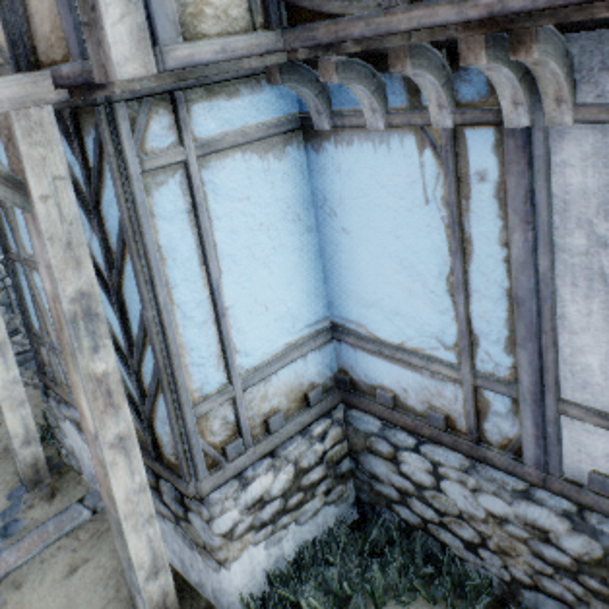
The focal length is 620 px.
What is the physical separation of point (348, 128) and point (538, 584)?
3337 mm

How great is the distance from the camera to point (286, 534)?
5.16 m

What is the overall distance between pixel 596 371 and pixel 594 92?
1.61 metres

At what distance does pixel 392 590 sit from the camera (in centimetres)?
506

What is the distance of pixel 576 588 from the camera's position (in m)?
4.26

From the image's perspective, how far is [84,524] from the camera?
6.17m

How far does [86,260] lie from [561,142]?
2882 millimetres

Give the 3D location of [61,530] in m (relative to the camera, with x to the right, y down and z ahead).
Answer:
(-2.29, 2.07, 6.05)

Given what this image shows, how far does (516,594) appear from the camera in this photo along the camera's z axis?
4.69m

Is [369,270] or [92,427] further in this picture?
[369,270]

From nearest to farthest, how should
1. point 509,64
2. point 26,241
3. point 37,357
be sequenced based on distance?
point 509,64, point 26,241, point 37,357

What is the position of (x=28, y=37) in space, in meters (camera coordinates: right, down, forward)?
(-1.70, -1.64, 3.55)

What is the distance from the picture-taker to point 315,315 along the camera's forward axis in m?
5.22

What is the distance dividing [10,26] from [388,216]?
2826 millimetres

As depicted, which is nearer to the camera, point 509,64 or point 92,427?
point 509,64

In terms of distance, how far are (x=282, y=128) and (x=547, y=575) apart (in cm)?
352

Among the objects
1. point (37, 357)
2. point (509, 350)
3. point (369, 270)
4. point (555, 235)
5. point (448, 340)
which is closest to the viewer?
point (555, 235)

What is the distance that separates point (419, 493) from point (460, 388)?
98 centimetres

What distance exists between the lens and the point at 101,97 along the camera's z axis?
357 centimetres

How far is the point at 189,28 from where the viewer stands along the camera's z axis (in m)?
3.21

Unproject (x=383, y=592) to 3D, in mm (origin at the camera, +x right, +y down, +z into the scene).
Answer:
(558, 2055, 4883)

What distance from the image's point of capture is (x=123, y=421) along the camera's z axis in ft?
14.1

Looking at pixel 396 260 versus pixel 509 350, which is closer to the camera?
pixel 509 350
